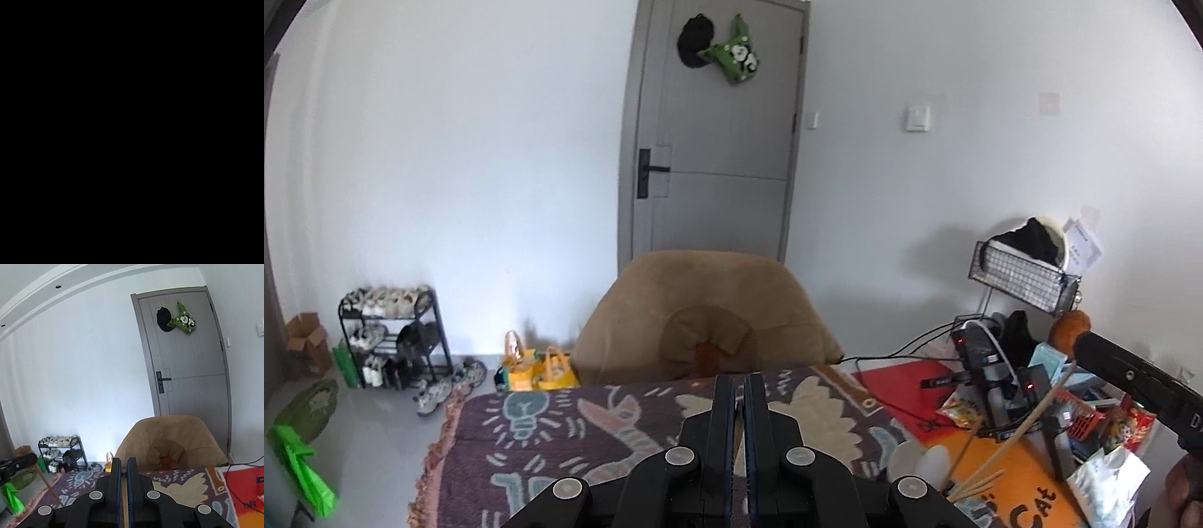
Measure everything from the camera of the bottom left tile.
Say the depth of the patterned rug at x=176, y=484.
Answer:
50 cm.
Which sits in front relative to the camera, the surface at x=37, y=311 or the surface at x=210, y=359?
Answer:
The surface at x=210, y=359.
I need to know which is nearer the camera, the surface at x=108, y=448 or the surface at x=201, y=375.
Answer:
The surface at x=201, y=375.
Does the surface at x=154, y=351 fall at a range of less than 400 cm from the camera?
Answer:
Yes.
What is the direct line distance between the patterned rug at x=176, y=484 and the surface at x=210, y=359?
Answer:
146 cm.
Quick one: depth of the surface at x=25, y=322?
Answer:
197 cm.
